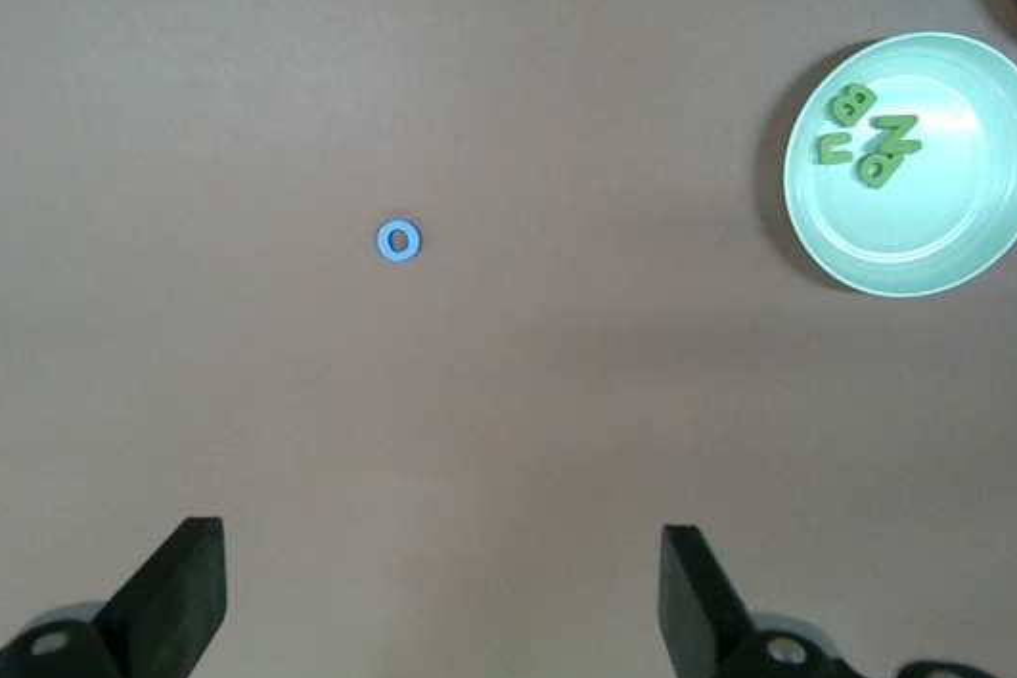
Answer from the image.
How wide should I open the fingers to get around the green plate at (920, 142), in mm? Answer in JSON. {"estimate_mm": 197}
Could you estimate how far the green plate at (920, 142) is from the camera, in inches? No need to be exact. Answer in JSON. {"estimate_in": 22}
